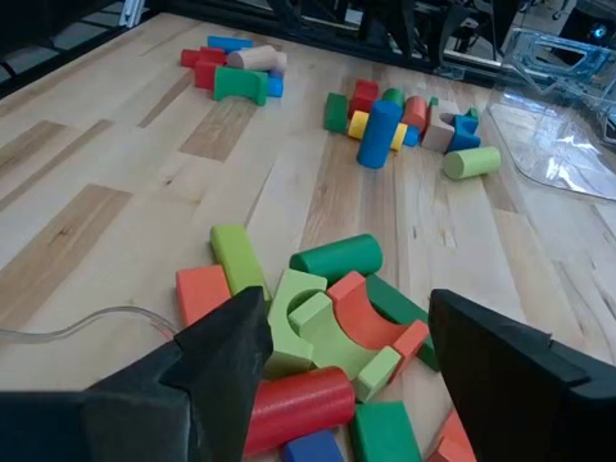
Prompt: From fingertips to the green cylinder @ (x=348, y=256), what's the distance?
1) 176 mm 2) 119 mm
Response: 1

Prompt: Are the gripper fingertips closer than 260 mm to the red cylinder @ (x=306, y=403)?
1) Yes 2) No
Response: 1

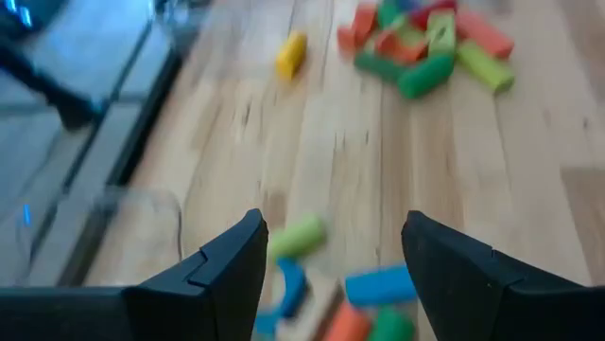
Prompt: From fingertips to the red rectangular block @ (x=475, y=29), what's the distance?
1) 645 mm 2) 386 mm 3) 231 mm
Response: 2

Prompt: Are the gripper fingertips closer than 590 mm to the long green block @ (x=492, y=71)?
1) No 2) Yes
Response: 2

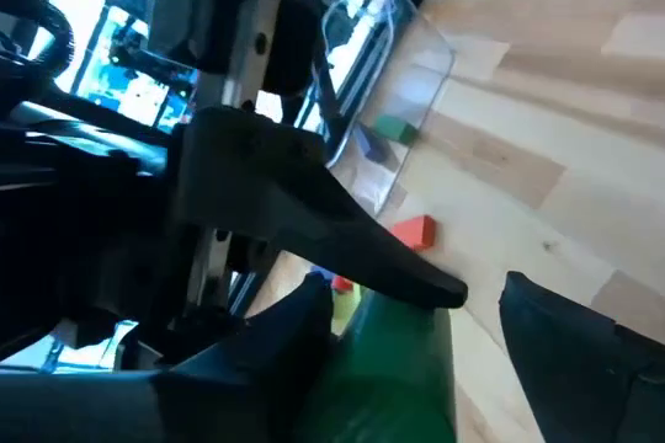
Prompt: From fingertips to the green cylinder @ (x=381, y=398), what's the distance?
1) 20 mm 2) 64 mm 3) 36 mm 4) 11 mm
Response: 3

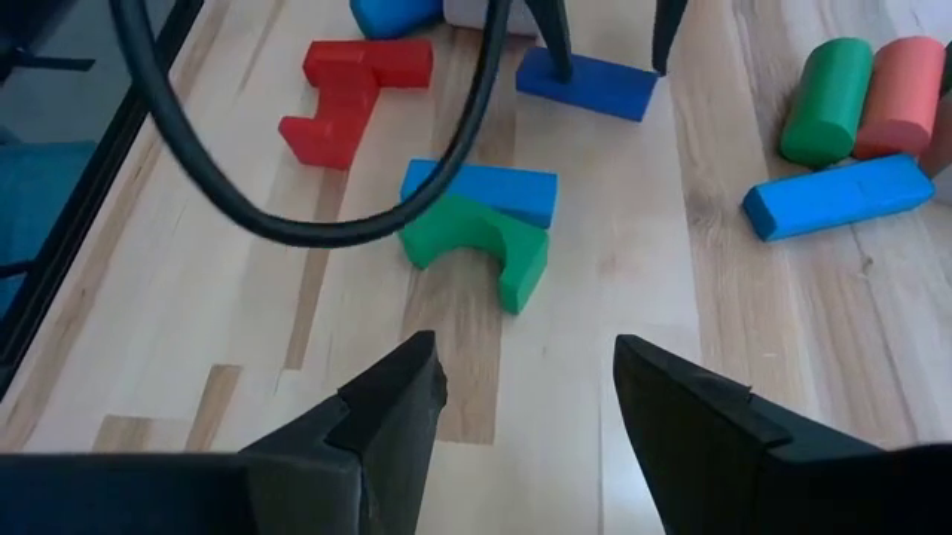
Prompt: From fingertips to the orange-red block @ (x=894, y=133), what's the distance?
1) 228 mm 2) 51 mm 3) 24 mm 4) 107 mm
Response: 1

